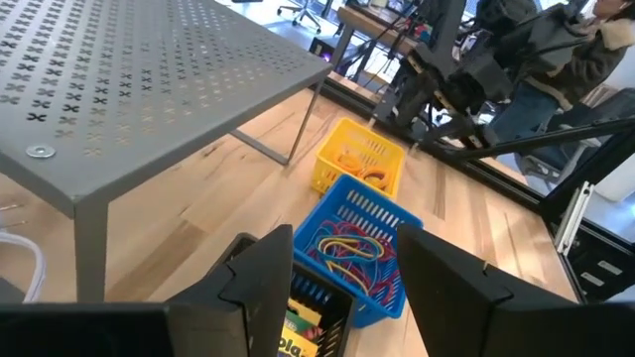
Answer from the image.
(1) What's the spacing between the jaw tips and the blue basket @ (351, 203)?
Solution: 0.296 m
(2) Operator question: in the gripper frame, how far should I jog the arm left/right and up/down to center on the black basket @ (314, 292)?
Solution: 0.015 m left; 0.126 m down
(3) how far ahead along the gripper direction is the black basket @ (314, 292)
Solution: 0.128 m
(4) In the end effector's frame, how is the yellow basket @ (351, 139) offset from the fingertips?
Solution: 0.041 m right; 0.059 m down; 0.422 m forward
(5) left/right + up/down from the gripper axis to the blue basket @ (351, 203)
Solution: 0.029 m right; 0.109 m down
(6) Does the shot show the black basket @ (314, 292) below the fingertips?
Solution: yes
